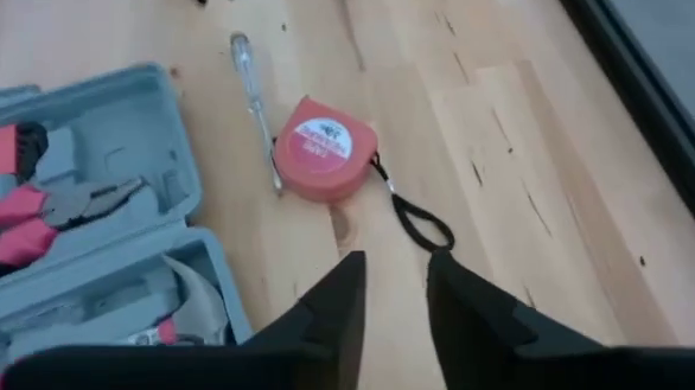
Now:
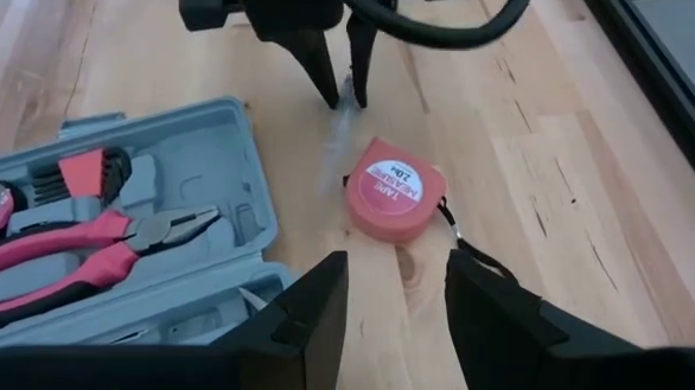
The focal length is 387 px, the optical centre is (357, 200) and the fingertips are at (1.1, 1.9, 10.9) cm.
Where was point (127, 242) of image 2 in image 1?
[43, 218]
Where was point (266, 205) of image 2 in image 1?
[190, 172]
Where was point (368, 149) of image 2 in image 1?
[297, 109]
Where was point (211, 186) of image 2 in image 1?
[137, 155]
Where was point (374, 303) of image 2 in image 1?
[308, 263]
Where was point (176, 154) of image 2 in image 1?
[97, 125]
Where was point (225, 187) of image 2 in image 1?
[151, 156]
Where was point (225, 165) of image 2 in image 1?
[150, 133]
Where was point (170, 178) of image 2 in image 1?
[92, 150]
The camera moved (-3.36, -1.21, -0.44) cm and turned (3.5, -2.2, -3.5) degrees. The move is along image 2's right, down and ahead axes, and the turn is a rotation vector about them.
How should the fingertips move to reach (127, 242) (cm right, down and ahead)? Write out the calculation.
Same point in image 1: (43, 218)
Lens distortion: small
With the camera's turn undone = (43, 218) rotated by (-3.5, 2.2, 3.5) degrees = (65, 223)
Disparity in x = 65 − 127 = -62 px
Pixels from centre = 65 − 357 = -292 px
Depth = (focal length × move right − pixels from centre × move ahead) / disparity = (387 × (-3.36) − (-292) × (-0.44)) / (-62) = (-1300.32 − 128.48) / (-62) = -1428.8 / (-62) = 23.0 cm
Right of the camera ≈ -13.8 cm
Down from the camera ≈ 2.5 cm
Offset = (right, down, depth) − fingertips = (-13.8, 2.5, 23.0) − (1.1, 1.9, 10.9) = (-14.9, 0.6, 12.1) cm
Is that point where the fingertips would close? no
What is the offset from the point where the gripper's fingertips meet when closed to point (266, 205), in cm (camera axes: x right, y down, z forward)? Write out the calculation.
Same point in image 1: (190, 172)
Lens distortion: small
With the camera's turn undone = (190, 172) rotated by (-3.5, 2.2, 3.5) degrees = (209, 186)
Disparity in x = 209 − 266 = -57 px
Pixels from centre = 209 − 357 = -148 px
Depth = (focal length × move right − pixels from centre × move ahead) / disparity = (387 × (-3.36) − (-148) × (-0.44)) / (-57) = (-1300.32 − 65.12) / (-57) = -1365.44 / (-57) = 24.0 cm
Right of the camera = (x − centre x) × depth / focal length = (266 − 357) × 24.0 / 387 = -5.6 cm
Down from the camera = (y − centre y) × depth / focal length = (205 − 200) × 24.0 / 387 = 0.3 cm
Offset = (right, down, depth) − fingertips = (-5.6, 0.3, 24.0) − (1.1, 1.9, 10.9) = (-6.7, -1.6, 13.1) cm
Is that point where the fingertips would close? no
